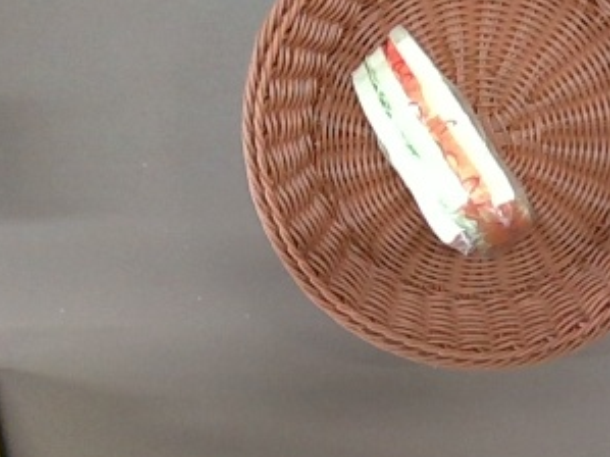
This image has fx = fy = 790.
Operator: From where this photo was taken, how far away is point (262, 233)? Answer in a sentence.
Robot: The estimated depth of point (262, 233) from the camera is 57.8 cm.
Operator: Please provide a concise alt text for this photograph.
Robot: A wrapped item with white and orange-red packaging lies in a round woven basket on a grey surface.
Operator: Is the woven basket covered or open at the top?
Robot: The basket is open at the top.
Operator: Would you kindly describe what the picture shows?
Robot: The picture shows, from above, a round reddish-brown woven basket on a plain grey surface, with a single elongated packaged item resting inside it.
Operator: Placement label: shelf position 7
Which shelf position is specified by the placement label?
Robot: The label specifies shelf position 7.
